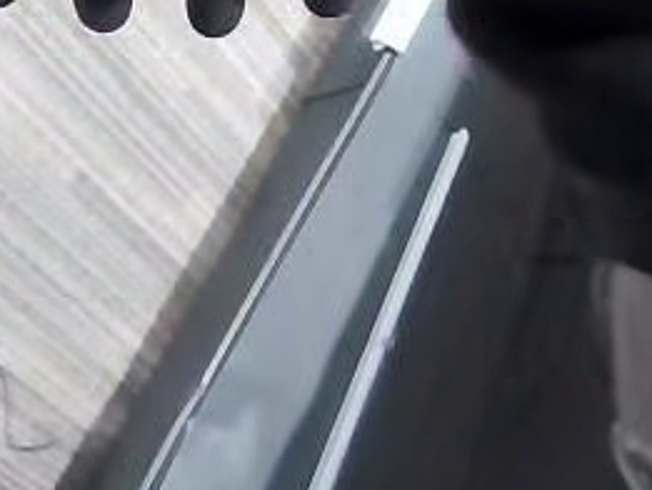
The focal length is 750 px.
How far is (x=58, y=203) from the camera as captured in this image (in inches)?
24.21

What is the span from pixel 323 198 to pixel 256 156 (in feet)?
0.57

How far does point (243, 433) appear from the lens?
574 mm

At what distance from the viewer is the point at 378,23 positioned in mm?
696

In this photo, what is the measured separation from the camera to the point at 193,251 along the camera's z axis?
0.71 m

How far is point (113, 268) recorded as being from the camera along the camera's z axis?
648 millimetres

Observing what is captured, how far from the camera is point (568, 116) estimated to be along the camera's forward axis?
0.235 ft

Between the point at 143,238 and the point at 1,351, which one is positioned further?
the point at 143,238

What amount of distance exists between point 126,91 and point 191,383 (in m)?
0.28

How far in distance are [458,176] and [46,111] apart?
1.249ft

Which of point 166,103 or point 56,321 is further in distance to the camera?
point 166,103

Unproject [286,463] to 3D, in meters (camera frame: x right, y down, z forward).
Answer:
(-0.032, 0.166, 0.597)

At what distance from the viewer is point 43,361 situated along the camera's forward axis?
1.942 ft

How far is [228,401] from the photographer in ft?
1.86

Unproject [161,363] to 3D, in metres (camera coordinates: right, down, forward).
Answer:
(-0.145, 0.105, 0.663)

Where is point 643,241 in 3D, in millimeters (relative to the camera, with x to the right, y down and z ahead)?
(28, -1, 75)

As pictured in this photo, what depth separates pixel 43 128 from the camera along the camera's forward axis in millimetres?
610

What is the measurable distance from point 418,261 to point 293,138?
189mm

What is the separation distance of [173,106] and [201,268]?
15.8 cm

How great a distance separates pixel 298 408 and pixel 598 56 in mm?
562
